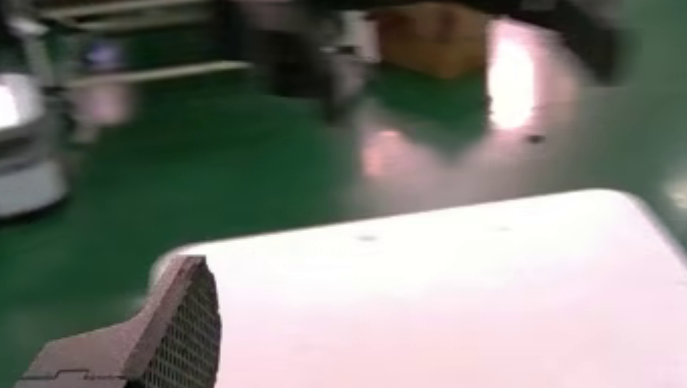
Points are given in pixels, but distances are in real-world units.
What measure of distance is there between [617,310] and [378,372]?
0.261 m

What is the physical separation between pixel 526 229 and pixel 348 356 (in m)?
0.298

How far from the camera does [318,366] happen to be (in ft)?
2.894

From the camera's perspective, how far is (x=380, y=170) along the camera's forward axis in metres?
2.746

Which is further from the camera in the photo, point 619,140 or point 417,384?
point 619,140

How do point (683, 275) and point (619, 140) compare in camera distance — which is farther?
point (619, 140)

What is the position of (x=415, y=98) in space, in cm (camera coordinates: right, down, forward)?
(26.5, -34.1, 317.4)

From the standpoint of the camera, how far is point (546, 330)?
885 millimetres

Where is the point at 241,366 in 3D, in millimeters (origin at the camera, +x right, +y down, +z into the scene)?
(-100, 174, 895)

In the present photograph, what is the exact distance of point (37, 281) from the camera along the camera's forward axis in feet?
7.960

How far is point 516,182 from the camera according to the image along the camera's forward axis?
259.1 centimetres

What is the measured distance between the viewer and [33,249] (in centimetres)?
256.5

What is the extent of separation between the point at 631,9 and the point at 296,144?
1.724m

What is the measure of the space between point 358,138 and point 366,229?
186.4cm

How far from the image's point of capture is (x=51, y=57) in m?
3.876

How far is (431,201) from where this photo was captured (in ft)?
8.374

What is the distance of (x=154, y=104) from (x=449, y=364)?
8.745 feet

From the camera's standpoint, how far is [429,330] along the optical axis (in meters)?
0.909

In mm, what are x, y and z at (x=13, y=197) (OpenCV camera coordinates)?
(-957, 13, 2696)

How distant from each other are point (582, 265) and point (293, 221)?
5.334 ft
